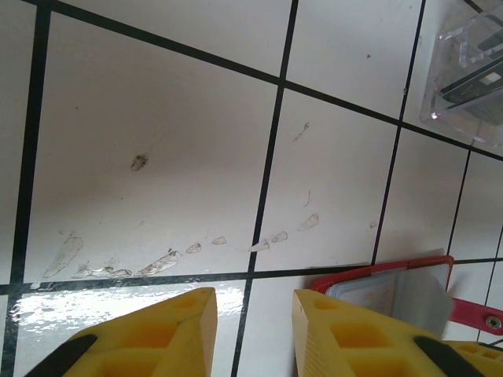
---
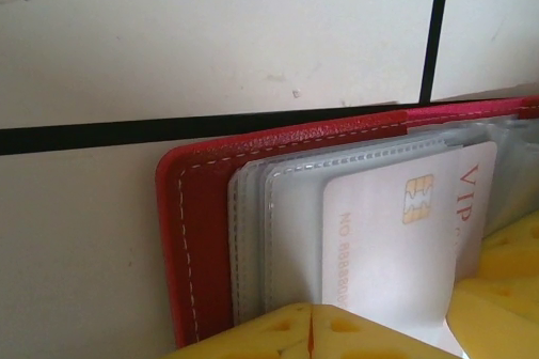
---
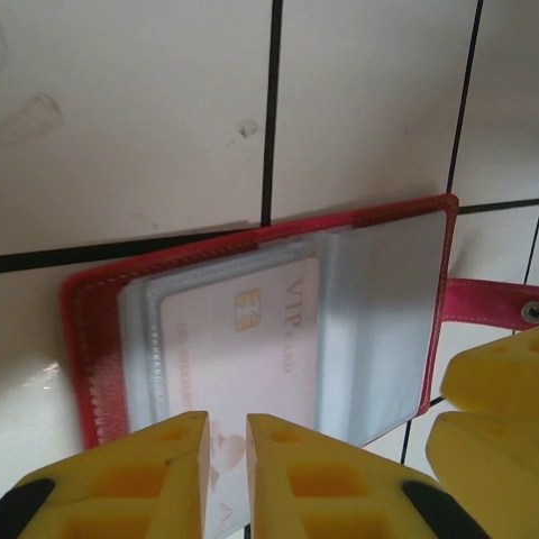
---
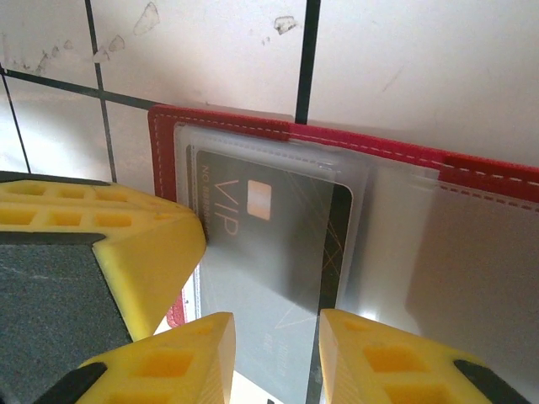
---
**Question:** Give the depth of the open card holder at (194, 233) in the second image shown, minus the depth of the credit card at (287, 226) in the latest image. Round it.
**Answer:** -0.02 metres

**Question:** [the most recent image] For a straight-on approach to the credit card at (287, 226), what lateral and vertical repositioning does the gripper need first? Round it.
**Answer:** 0.00 metres right, 0.02 metres up

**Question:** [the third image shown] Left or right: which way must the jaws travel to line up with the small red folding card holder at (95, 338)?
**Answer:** Left

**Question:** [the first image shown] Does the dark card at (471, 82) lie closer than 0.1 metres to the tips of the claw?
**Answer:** No

